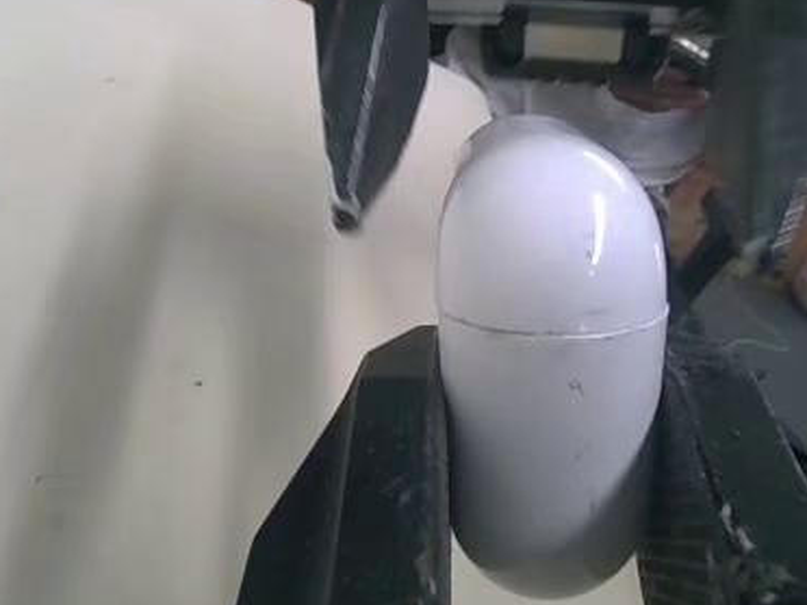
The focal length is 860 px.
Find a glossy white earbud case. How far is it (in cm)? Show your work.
Location: (549, 391)
Edges: (553, 122), (553, 597)
Apparent span = 597 - 122 = 475 px
Physical span: about 4.3 cm
Depth = focal length * physical span / apparent span = 860 * 4.3 / 475 = 7.8 cm
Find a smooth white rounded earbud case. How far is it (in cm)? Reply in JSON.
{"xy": [549, 285], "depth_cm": 7.1}
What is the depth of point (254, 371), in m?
0.247
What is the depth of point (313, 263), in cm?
30.8
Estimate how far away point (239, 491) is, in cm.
20.9
